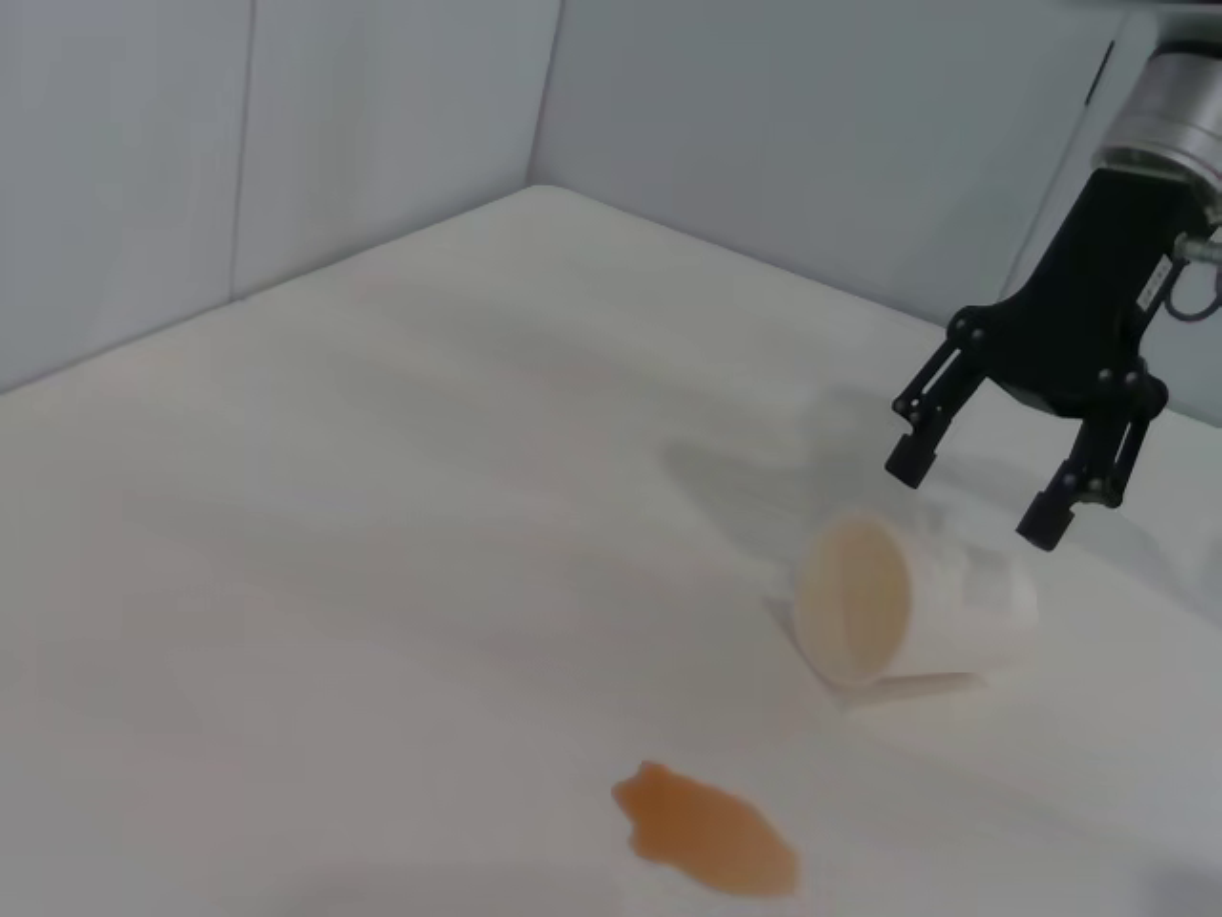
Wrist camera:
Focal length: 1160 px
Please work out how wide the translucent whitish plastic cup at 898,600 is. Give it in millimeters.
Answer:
61
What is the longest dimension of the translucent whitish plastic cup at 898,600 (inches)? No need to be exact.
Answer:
4
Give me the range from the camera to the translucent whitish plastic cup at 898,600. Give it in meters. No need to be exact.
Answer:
0.47
